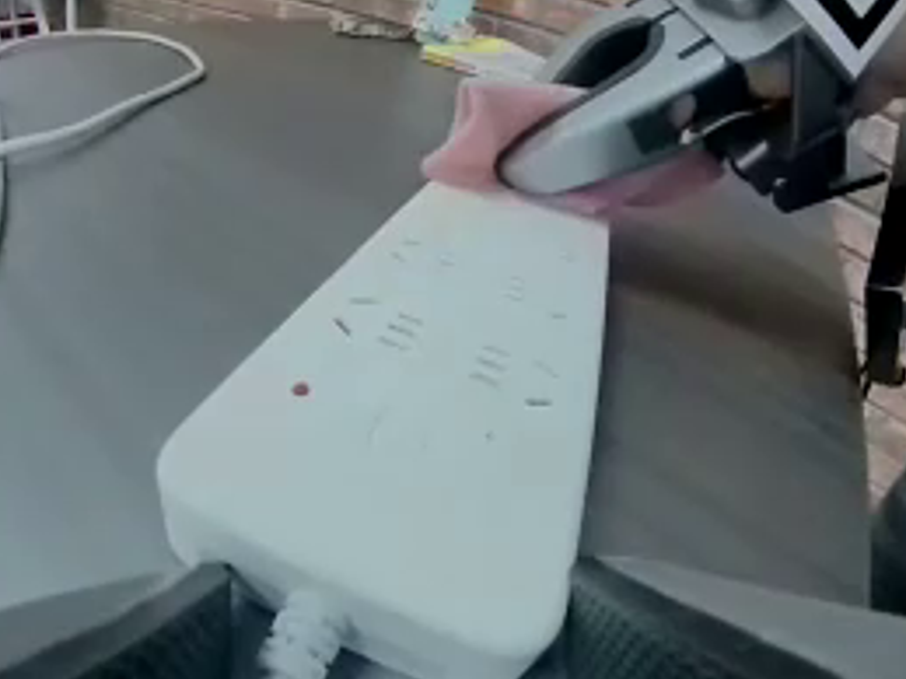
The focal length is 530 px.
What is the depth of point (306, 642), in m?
0.090
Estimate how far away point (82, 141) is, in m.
0.286
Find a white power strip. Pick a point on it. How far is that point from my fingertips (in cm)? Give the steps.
Where the fingertips would meet: pixel (435, 556), depth: about 11.0 cm
White power strip: pixel (418, 418), depth: about 11.9 cm
Ahead = object depth - fingertip depth = 11.9 - 11.0 = 0.9 cm
Right of the fingertips: about -0.4 cm
Down from the fingertips: about -2.9 cm
Total distance = sqrt(ahead^2 + right^2 + down^2) = sqrt(0.9^2 + (-0.4)^2 + (-2.9)^2) = 3.1 cm
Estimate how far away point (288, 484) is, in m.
0.099
